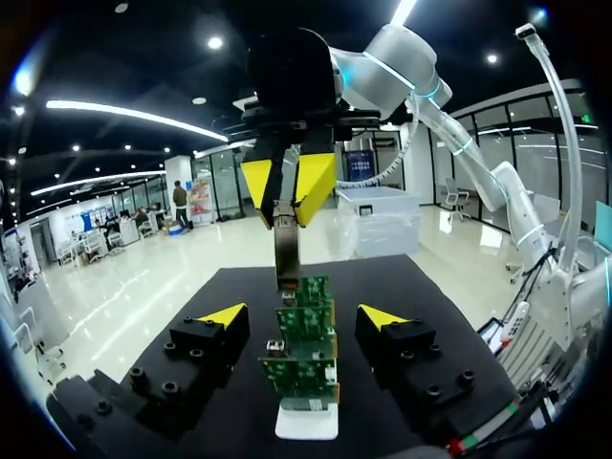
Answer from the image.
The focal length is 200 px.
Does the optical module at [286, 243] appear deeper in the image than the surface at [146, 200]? No.
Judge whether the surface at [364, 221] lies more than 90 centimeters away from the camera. Yes.
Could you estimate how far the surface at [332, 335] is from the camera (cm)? Its depth is about 22.7 centimeters.
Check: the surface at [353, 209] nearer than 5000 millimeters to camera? Yes.
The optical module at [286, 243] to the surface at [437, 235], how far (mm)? Estimated: 3675 millimeters.
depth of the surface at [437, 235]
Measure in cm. Approximately 300.5 centimeters.
